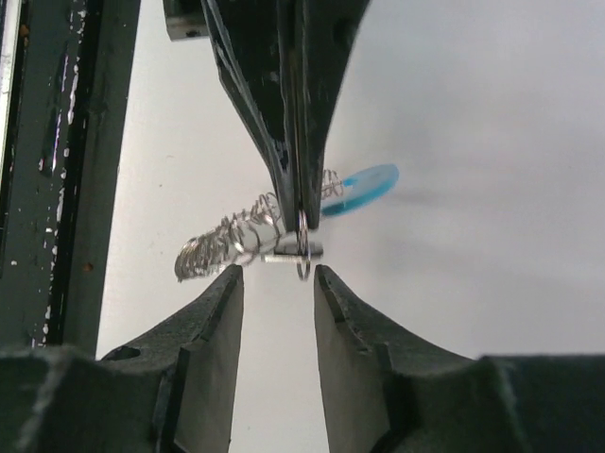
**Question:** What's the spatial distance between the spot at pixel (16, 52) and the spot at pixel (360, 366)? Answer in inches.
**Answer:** 14.7

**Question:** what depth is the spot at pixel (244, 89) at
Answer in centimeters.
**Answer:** 12.9

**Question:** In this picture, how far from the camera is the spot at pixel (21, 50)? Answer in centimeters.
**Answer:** 31.0

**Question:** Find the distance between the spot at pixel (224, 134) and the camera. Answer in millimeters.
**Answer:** 342

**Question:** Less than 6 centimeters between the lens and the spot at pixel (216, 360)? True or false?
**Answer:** false

